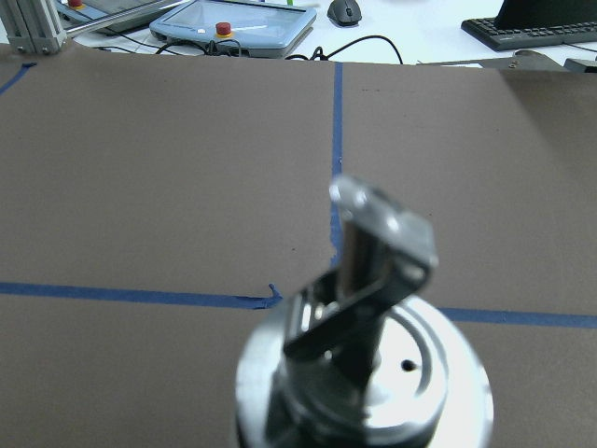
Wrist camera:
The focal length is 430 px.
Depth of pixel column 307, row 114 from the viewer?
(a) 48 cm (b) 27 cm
a
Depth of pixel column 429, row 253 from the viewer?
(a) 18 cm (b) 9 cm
b
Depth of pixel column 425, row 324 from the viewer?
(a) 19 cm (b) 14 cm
b
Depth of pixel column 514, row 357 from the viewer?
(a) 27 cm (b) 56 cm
a
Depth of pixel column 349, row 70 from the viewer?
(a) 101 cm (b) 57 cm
b
